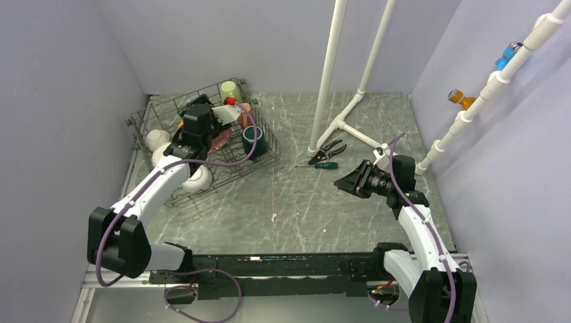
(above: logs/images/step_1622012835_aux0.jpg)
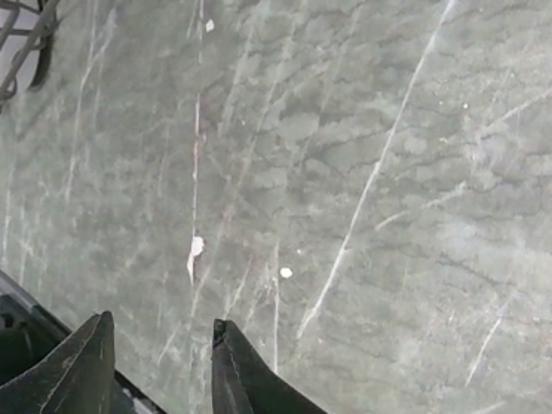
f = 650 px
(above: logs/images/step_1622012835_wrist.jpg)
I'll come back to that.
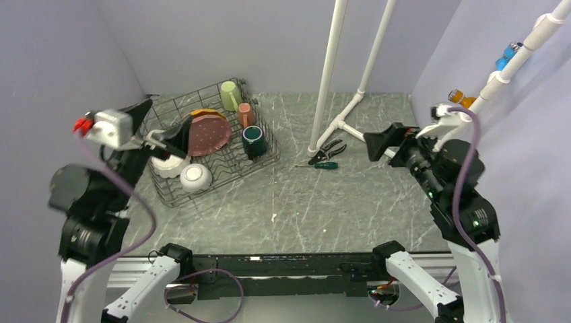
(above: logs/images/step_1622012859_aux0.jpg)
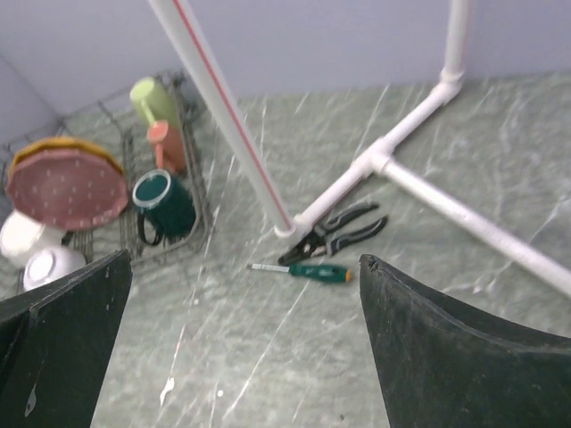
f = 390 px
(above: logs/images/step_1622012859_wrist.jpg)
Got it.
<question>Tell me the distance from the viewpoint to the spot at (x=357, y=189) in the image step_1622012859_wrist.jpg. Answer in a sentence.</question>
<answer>From the lens, the spot at (x=357, y=189) in the image step_1622012859_wrist.jpg is about 63.3 cm away.</answer>
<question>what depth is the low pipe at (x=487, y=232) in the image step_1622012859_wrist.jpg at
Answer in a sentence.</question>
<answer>As far as I can tell, the low pipe at (x=487, y=232) in the image step_1622012859_wrist.jpg is 52.6 cm from the camera.</answer>
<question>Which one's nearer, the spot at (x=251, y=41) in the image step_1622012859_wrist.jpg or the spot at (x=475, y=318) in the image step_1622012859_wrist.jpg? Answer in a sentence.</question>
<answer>Of the spot at (x=251, y=41) in the image step_1622012859_wrist.jpg and the spot at (x=475, y=318) in the image step_1622012859_wrist.jpg, the camera is closer to the spot at (x=475, y=318) in the image step_1622012859_wrist.jpg.</answer>
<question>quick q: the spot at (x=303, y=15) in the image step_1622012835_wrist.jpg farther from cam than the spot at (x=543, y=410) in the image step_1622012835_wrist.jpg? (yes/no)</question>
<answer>yes</answer>
